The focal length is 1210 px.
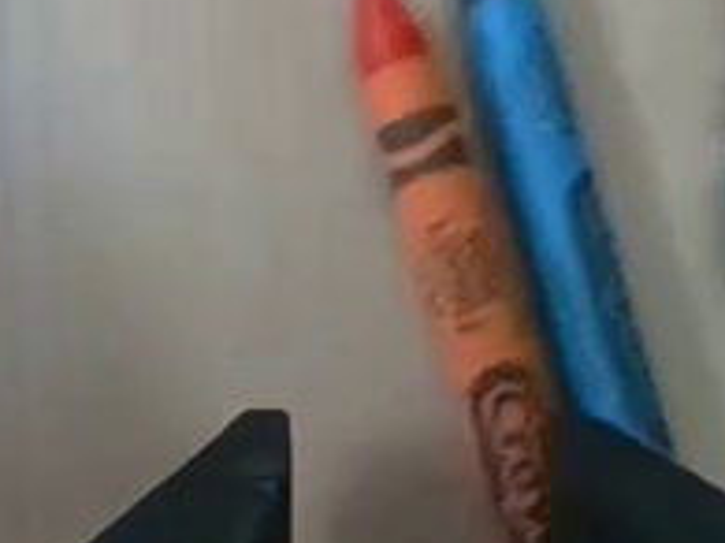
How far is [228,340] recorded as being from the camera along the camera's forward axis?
4.63 inches

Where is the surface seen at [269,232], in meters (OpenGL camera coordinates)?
(-0.009, 0.004, -0.120)

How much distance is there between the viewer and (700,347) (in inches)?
5.05

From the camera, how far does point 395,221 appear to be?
0.123m

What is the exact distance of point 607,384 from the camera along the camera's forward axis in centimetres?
11.9

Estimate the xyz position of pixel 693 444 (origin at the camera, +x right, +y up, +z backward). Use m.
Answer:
(0.034, -0.018, -0.126)

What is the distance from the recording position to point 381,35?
0.397ft

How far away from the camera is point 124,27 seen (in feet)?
0.395

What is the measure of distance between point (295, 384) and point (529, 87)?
3.8 cm

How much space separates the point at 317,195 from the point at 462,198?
0.048 ft

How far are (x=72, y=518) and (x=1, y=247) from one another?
0.087 ft

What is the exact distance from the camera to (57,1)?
0.392 feet

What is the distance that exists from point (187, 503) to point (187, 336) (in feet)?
0.119

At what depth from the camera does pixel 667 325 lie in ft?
0.420

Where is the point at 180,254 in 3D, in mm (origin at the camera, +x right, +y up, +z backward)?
(-18, 2, -118)

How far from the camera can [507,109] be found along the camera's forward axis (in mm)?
123

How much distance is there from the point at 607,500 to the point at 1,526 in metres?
0.057

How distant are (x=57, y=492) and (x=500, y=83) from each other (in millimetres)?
59
